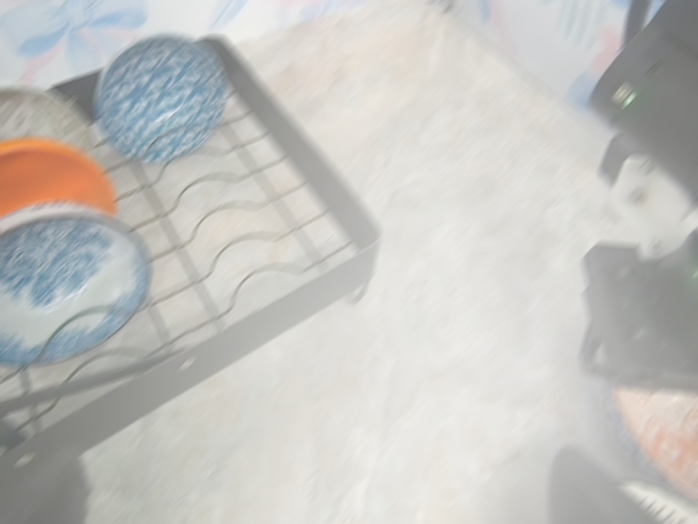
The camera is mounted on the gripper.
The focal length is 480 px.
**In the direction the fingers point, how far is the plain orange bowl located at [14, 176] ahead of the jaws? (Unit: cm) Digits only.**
24.4

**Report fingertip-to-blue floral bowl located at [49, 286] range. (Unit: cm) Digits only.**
32.6

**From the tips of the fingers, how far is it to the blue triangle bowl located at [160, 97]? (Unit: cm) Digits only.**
38.6

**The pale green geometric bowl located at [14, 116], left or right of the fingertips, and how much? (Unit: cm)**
left by 22.1

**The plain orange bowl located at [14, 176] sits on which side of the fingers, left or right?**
left

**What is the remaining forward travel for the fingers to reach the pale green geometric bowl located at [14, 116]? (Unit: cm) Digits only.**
28.5

